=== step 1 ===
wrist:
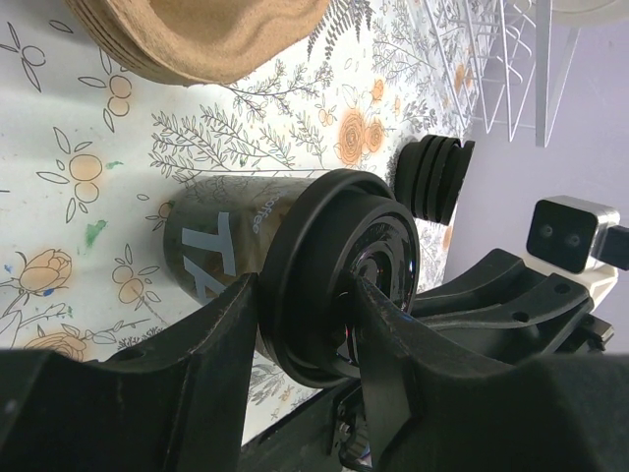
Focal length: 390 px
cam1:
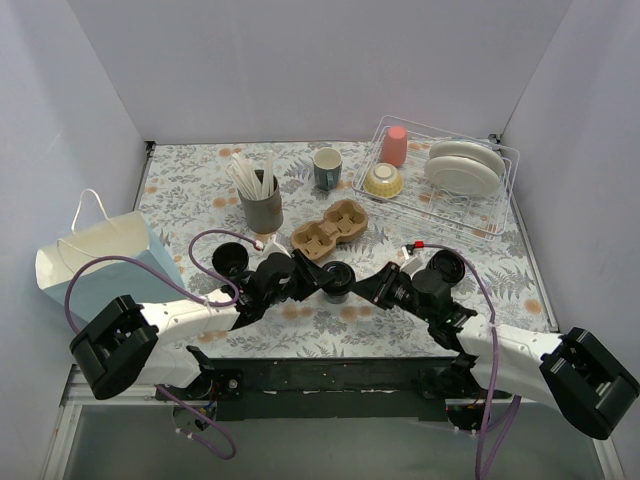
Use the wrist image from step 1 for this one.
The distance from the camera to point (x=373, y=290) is 0.125 metres.
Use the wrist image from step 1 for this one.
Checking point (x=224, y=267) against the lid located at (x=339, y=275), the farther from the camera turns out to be point (x=224, y=267).
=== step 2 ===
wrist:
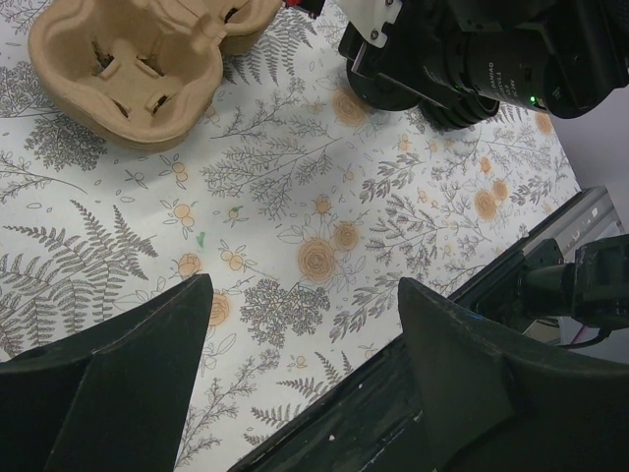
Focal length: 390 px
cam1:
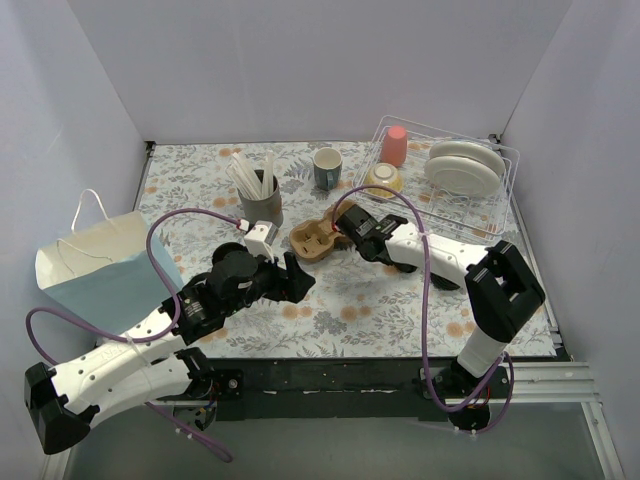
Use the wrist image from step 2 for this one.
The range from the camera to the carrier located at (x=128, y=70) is 0.289 metres.
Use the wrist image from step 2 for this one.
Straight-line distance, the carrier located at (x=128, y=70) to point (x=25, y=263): 0.157 metres.
